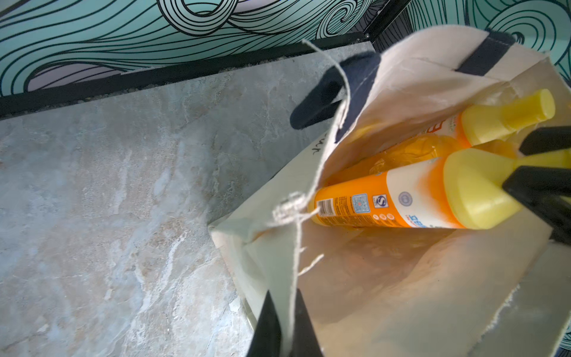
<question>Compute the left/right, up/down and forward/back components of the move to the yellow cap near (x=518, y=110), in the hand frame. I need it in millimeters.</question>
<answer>Right by 229 millimetres, up by 59 millimetres, forward by 139 millimetres</answer>
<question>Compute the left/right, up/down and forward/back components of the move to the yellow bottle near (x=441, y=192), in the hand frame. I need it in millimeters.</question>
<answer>Right by 122 millimetres, up by 13 millimetres, forward by 71 millimetres</answer>
